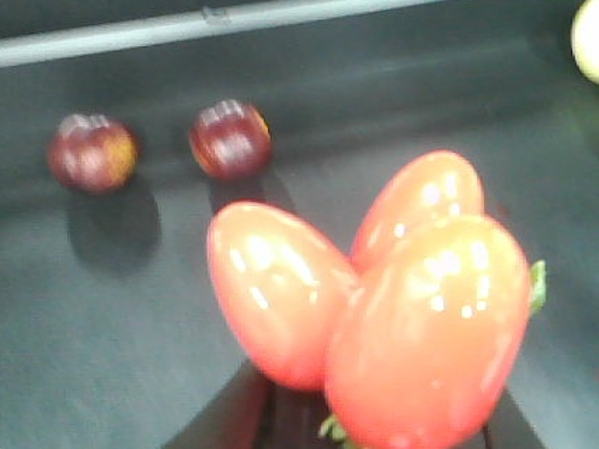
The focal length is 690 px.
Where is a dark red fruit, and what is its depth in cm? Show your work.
Location: (229, 136)
Opposite edges: (195, 158), (265, 123)
Span in the image = sqrt((265 - 195)^2 + (158 - 123)^2) = 78 px
True span ≈ 6.2 cm
Distance from the camera = focal length * true span / span in the image = 690 * 6.2 / 78 = 54.8 cm
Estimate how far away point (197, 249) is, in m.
0.535
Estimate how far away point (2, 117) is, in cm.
59.0
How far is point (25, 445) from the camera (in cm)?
42.9
